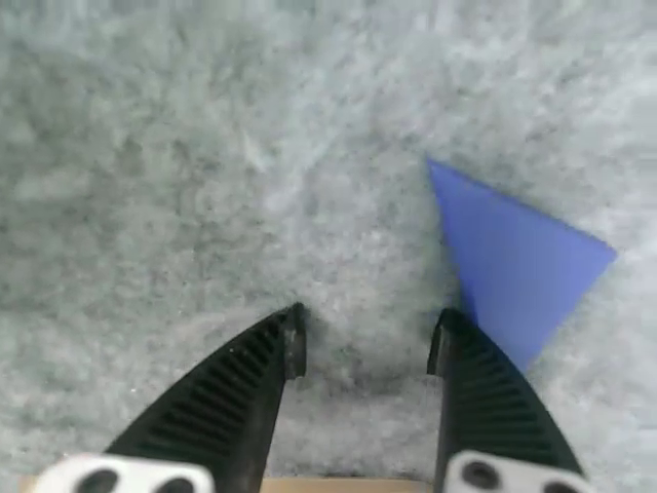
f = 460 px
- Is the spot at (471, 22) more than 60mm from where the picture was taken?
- Yes
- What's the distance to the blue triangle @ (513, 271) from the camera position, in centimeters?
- About 13.2cm
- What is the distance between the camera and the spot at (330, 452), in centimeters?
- About 16.5cm
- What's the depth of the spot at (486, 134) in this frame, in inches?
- About 5.0in
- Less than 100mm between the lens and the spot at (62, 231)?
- No
